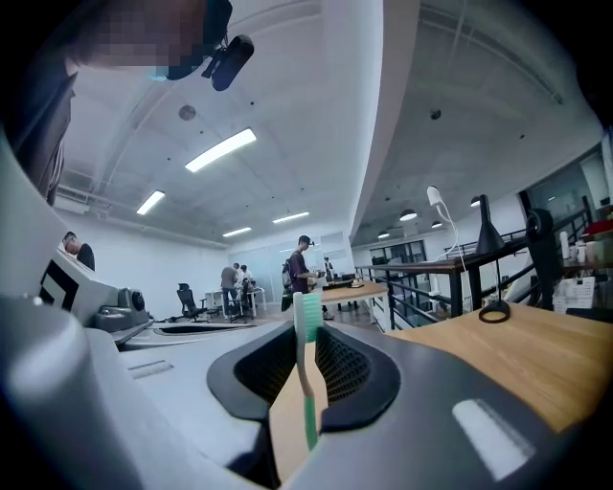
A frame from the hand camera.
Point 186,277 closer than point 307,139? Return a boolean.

false

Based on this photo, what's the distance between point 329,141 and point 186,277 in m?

5.53 m

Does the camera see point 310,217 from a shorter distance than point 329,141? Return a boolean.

false

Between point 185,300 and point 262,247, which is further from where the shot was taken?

point 262,247

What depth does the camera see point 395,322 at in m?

1.49 m

